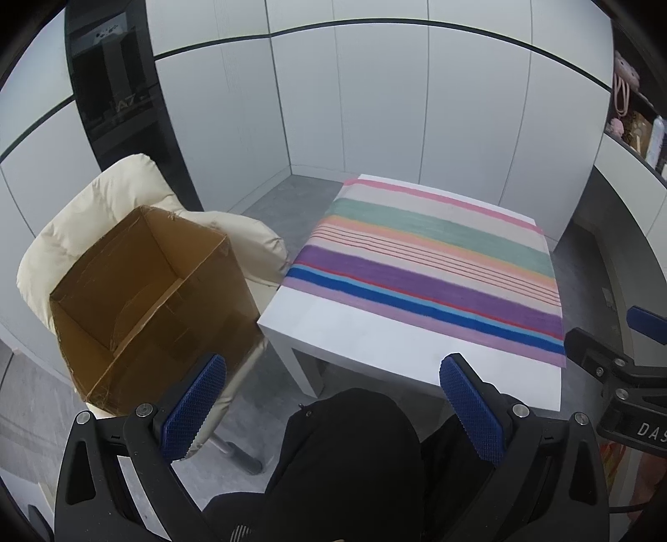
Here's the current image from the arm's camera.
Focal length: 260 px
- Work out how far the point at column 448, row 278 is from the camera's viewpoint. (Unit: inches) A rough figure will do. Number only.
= 18
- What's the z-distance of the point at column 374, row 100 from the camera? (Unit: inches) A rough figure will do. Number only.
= 42
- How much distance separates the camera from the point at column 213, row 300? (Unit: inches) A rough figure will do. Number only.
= 12
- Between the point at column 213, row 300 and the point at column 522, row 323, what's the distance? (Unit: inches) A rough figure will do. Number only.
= 20
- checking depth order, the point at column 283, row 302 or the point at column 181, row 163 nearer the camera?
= point at column 283, row 302
